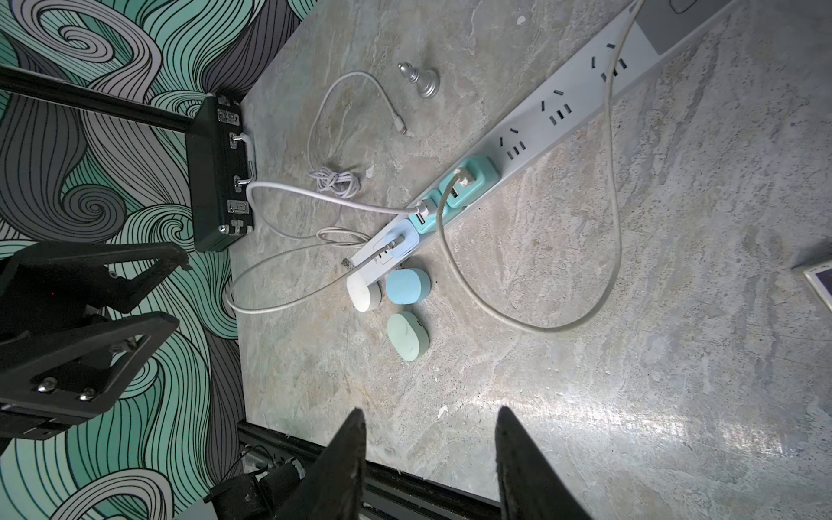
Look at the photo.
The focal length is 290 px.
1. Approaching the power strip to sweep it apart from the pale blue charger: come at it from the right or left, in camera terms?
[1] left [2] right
1
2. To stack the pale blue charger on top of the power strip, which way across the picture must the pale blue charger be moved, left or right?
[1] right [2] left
1
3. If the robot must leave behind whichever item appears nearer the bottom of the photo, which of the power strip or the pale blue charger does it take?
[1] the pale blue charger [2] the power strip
2
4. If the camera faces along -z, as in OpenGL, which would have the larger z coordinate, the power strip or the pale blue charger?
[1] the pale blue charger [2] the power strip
2
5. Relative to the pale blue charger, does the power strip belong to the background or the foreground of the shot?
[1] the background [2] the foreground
2
